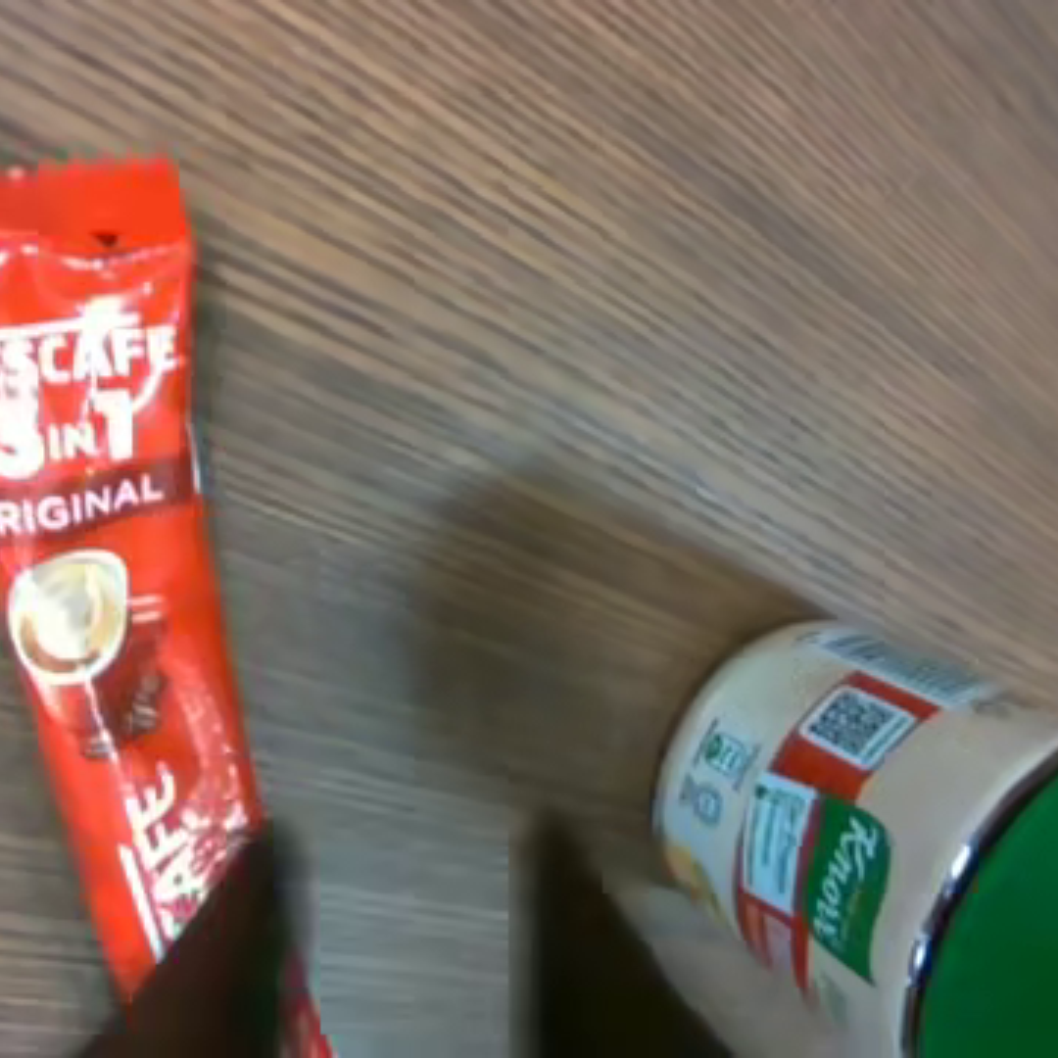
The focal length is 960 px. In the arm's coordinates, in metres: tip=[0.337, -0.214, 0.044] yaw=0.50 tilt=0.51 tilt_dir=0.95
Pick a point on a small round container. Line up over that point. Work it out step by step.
Small round container: pixel (1018, 886)
Going straight down, the gripper lands at: (238, 667)
Gap right in the image: about 0.088 m
Gap up in the image: about -0.022 m
Image right, in the arm's axes = (cos(yaw), sin(yaw)) = (cos(0.50), sin(0.50)) = (0.878, 0.479)
Image up, in the arm's axes = (-sin(yaw), cos(yaw)) = (-0.479, 0.878)
Move = gap right * image right + gap up * image up = 0.088 * (0.878, 0.479) + (-0.022) * (-0.479, 0.878) = (0.088, 0.023) m
Goal = tip + move = (0.337, -0.214) + (0.088, 0.023) = (0.425, -0.191) m
Length of the move = sqrt(0.088^2 + 0.023^2) = 0.091 m
Lined up before moving (within 0.02 m)? 0.091 >= 0.02, so no
